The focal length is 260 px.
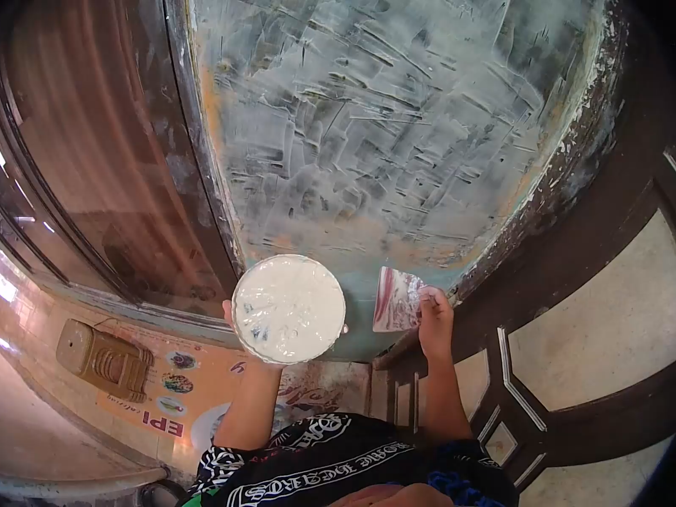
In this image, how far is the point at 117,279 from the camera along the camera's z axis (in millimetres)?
840

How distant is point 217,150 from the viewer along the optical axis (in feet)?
1.21

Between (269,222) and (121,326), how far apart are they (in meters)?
1.70

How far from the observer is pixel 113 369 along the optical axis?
0.87 m

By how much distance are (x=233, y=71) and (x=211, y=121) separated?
0.09 m

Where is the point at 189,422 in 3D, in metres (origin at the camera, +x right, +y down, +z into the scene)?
(-0.842, 0.996, 1.094)

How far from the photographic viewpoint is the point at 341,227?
1.684 ft

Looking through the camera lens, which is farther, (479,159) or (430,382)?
(430,382)

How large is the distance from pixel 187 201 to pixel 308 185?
0.882 ft

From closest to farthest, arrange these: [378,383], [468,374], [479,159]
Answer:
[479,159], [468,374], [378,383]

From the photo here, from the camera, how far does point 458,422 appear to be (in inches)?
14.24

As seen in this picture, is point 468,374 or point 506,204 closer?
point 506,204

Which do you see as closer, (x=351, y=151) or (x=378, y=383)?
(x=351, y=151)

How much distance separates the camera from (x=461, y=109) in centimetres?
29.4

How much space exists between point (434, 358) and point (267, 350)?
294 mm

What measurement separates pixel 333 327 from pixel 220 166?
322 mm

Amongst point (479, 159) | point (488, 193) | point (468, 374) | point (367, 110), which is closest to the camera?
point (367, 110)

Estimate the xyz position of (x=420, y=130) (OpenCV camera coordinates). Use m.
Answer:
(0.123, -0.177, 0.334)

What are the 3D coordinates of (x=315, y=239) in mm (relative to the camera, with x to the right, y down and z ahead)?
(-47, -30, 551)

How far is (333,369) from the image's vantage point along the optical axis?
4.816 feet

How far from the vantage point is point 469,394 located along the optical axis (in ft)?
1.98

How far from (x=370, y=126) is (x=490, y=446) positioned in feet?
2.45

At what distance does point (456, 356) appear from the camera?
74.0 centimetres
